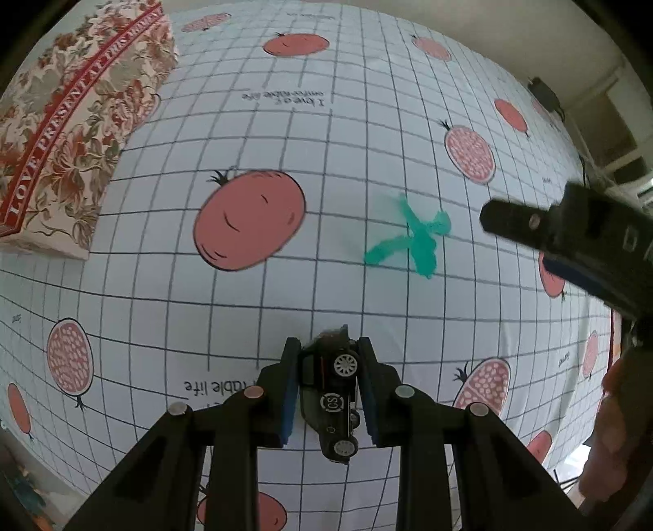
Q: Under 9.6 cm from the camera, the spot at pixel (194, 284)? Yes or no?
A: No.
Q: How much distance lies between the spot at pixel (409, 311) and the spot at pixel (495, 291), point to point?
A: 8.3 cm.
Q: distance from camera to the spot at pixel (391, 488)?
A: 13.3 cm.
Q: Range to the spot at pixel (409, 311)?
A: 15.2 cm.
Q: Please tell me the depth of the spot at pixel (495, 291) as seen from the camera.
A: 16.5 cm.
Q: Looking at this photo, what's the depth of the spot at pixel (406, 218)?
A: 15.9 cm.
